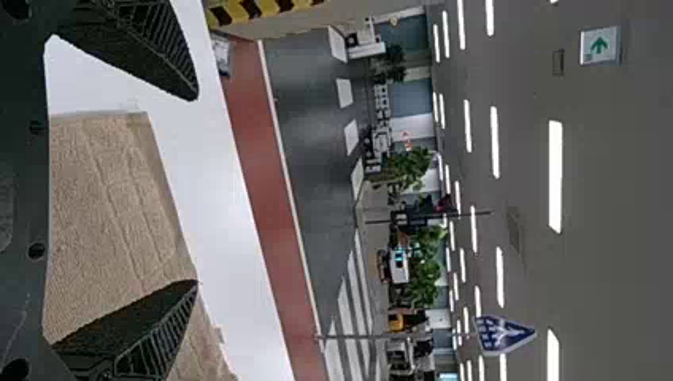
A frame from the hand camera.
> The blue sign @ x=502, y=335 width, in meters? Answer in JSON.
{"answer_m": 0.466}
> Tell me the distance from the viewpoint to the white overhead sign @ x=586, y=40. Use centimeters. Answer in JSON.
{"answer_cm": 247.8}
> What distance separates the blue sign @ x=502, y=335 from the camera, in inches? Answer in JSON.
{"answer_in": 118.2}
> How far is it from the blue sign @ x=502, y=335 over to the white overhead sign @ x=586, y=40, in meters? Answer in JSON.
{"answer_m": 2.460}
